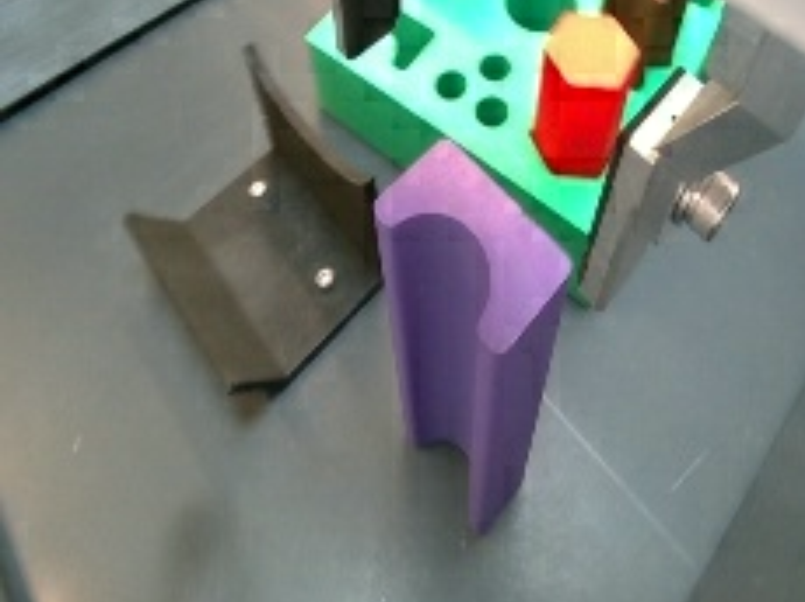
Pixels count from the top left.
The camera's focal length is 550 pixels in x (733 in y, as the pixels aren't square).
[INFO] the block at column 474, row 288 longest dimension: 5.6in
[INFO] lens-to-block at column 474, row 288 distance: 7.7in
